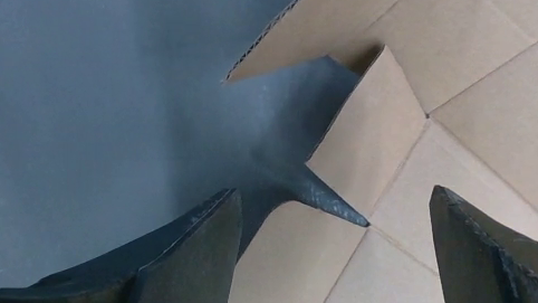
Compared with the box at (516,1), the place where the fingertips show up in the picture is lower.
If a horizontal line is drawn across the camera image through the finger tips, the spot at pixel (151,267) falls below it.
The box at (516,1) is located 9.2 cm from the end effector's fingertips.
